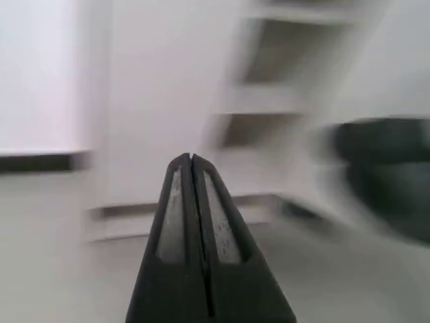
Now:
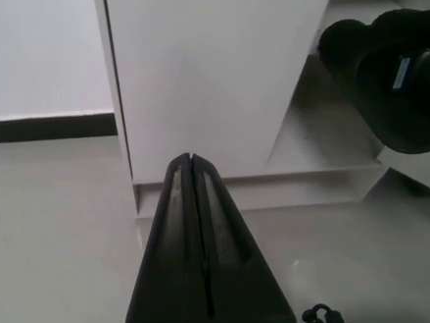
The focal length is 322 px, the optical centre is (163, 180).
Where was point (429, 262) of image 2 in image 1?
[303, 251]
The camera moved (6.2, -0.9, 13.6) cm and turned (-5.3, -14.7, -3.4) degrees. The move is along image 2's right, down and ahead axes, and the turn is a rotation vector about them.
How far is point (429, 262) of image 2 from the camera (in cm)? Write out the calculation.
In image 1: (303, 251)
Lens distortion: too large to triangulate
Depth by eye ≈ 54.1 cm
